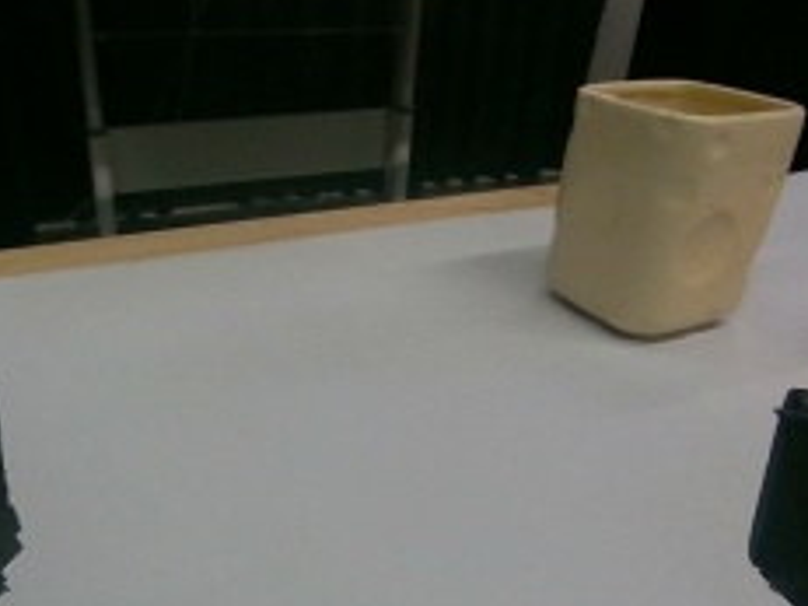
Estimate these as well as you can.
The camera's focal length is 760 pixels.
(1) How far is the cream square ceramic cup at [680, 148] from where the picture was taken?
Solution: 13.1 inches
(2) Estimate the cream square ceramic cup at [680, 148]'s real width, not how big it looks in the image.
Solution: 3.8 inches
